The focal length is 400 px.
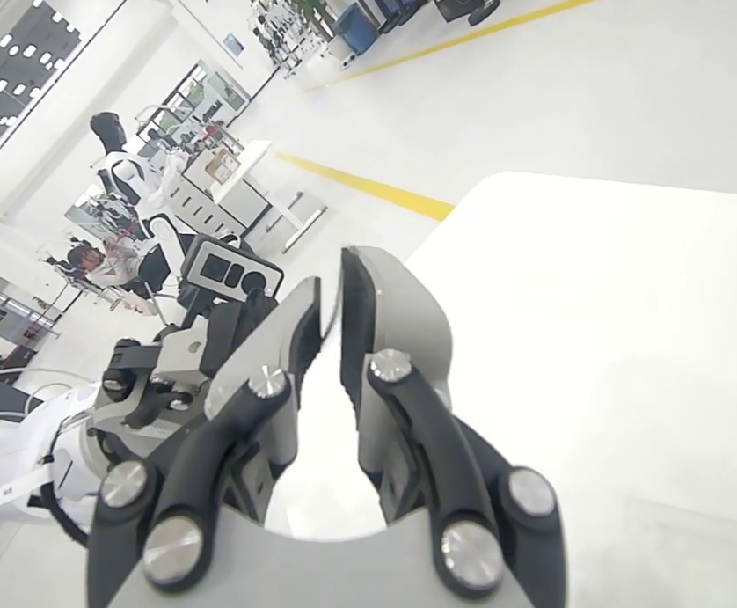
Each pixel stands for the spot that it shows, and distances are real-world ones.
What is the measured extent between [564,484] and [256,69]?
7.989m

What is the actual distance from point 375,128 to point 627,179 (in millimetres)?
2243

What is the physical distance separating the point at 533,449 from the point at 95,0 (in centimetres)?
855.5

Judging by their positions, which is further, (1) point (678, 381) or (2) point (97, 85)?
(2) point (97, 85)

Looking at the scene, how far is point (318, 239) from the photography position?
105.01 inches

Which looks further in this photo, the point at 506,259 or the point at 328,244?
the point at 328,244

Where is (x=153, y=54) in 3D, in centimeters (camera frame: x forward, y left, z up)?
(593.3, 366.8, 424.2)

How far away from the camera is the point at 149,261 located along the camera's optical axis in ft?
10.252

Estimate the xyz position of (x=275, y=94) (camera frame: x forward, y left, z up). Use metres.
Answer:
(6.740, 1.734, 3.873)

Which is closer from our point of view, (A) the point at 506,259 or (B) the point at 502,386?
(B) the point at 502,386

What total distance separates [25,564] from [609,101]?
180.89 inches

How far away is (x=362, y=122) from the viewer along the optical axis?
350.6cm

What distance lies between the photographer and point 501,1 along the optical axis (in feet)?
9.877

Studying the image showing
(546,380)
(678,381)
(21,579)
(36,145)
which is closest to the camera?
(678,381)

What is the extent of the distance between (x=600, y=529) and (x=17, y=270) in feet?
27.234

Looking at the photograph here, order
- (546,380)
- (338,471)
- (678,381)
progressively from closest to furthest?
(678,381)
(546,380)
(338,471)

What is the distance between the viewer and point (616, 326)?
418 millimetres

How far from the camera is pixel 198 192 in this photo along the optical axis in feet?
11.239

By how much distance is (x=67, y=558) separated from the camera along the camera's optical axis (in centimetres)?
247.7

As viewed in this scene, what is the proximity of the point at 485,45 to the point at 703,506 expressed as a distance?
10.439 ft

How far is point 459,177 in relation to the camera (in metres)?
2.017

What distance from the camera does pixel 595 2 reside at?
213.2 centimetres

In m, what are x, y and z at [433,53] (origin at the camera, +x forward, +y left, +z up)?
(3.351, -0.550, 2.222)
